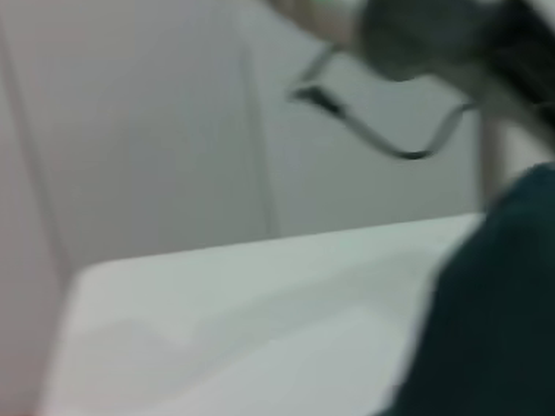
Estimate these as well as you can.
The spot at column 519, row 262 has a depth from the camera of 0.9 ft.
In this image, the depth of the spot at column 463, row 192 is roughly 5.1 ft.
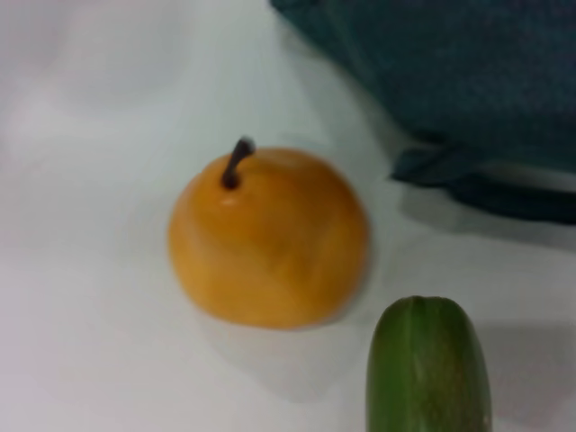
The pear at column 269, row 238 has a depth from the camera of 0.6 ft.
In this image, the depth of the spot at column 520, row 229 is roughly 0.9 ft.
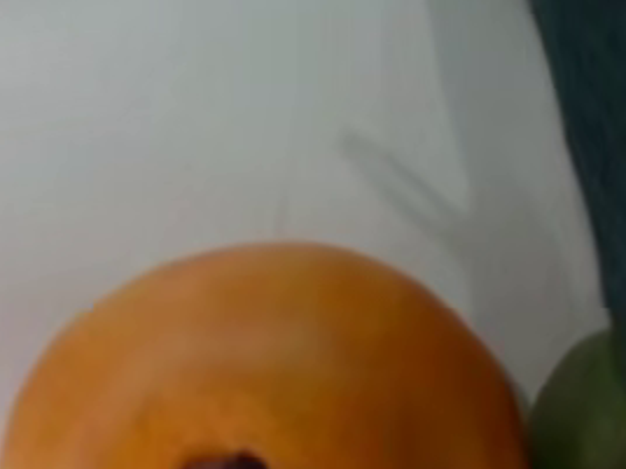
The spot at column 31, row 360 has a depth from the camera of 0.8 ft.
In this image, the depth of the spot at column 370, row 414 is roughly 0.6 ft.
